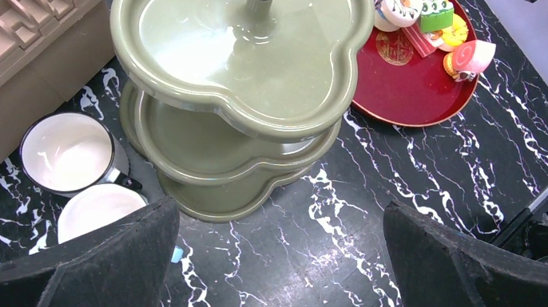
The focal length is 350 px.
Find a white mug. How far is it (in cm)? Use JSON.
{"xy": [106, 202], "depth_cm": 33.7}
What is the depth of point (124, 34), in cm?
22.4
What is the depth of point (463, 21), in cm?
60.0
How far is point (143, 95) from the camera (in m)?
0.330
